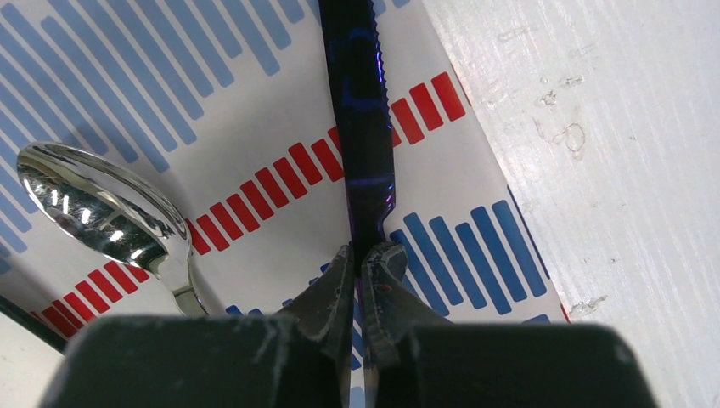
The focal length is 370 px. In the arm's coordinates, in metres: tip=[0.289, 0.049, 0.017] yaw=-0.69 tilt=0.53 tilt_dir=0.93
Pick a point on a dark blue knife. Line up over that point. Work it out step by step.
Dark blue knife: at (360, 110)
Going straight down, the gripper lands at: (357, 248)
Gap right in the picture ≈ 0.002 m
Gap up in the picture ≈ 0.056 m
Picture right, in the arm's axes = (cos(yaw), sin(yaw)) = (cos(-0.69), sin(-0.69)) = (0.771, -0.637)
Picture up, in the arm's axes = (-sin(yaw), cos(yaw)) = (0.637, 0.771)
Move = gap right × picture right + gap up × picture up = 0.002 × (0.771, -0.637) + 0.056 × (0.637, 0.771) = (0.037, 0.042) m
New position = tip + move = (0.289, 0.049) + (0.037, 0.042) = (0.326, 0.091) m
Length of the move = √(0.037² + 0.042²) = 0.056 m
Lined up already (within 0.02 m)? 0.056 ≥ 0.02, so no
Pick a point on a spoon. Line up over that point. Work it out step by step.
Spoon: at (92, 208)
Going straight down, the gripper lands at: (357, 248)
Gap right in the picture ≈ -0.088 m
Gap up in the picture ≈ 0.026 m
Picture right, in the arm's axes = (cos(yaw), sin(yaw)) = (cos(-0.69), sin(-0.69)) = (0.771, -0.637)
Picture up, in the arm's axes = (-sin(yaw), cos(yaw)) = (0.637, 0.771)
Move = gap right × picture right + gap up × picture up = -0.088 × (0.771, -0.637) + 0.026 × (0.637, 0.771) = (-0.051, 0.076) m
New position = tip + move = (0.289, 0.049) + (-0.051, 0.076) = (0.238, 0.125) m
Length of the move = √((-0.051)² + 0.076²) = 0.092 m
Lined up already (within 0.02 m)? 0.092 ≥ 0.02, so no
